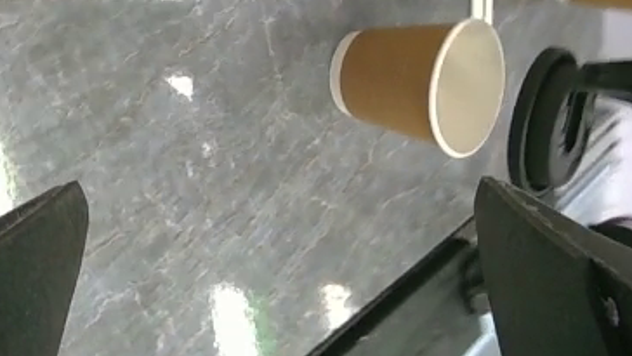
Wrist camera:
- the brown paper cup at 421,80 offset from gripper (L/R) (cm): right: 8.2
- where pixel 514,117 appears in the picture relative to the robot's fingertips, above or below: above
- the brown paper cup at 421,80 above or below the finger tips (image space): above
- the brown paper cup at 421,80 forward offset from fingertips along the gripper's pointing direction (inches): 7.5
